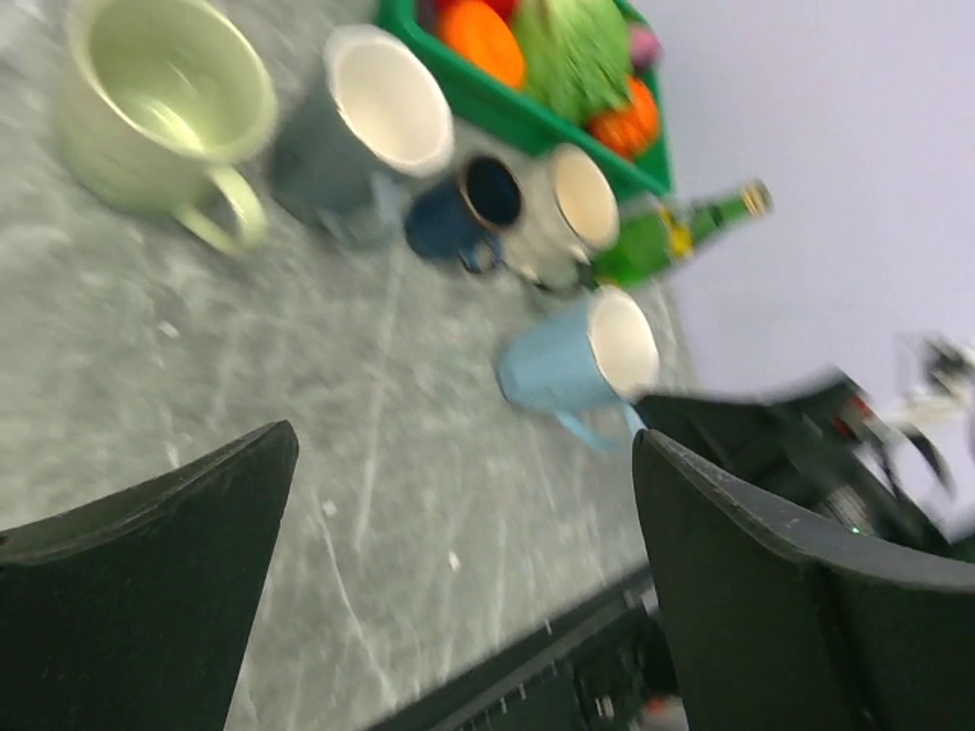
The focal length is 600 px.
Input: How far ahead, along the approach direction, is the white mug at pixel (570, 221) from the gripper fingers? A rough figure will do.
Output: 312 mm.
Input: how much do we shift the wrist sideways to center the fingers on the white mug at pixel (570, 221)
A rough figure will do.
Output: Right 69 mm.
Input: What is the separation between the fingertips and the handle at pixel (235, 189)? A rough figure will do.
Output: 216 mm.
